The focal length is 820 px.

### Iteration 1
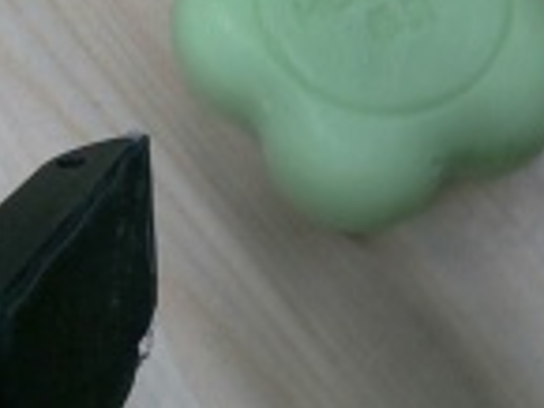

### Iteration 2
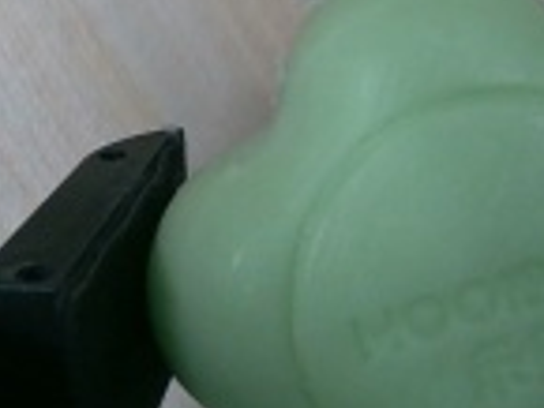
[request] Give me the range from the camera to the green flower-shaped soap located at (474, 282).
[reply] 68mm
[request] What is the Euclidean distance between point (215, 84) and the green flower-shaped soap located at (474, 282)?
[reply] 68mm
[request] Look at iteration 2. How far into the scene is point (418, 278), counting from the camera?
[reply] 68mm
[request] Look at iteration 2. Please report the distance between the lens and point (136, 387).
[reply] 83mm
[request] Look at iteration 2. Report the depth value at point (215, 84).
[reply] 126mm
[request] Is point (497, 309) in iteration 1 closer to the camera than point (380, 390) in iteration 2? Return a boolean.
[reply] False
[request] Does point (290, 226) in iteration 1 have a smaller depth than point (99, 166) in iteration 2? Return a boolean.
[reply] False
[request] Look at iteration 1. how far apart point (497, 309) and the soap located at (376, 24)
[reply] 60mm
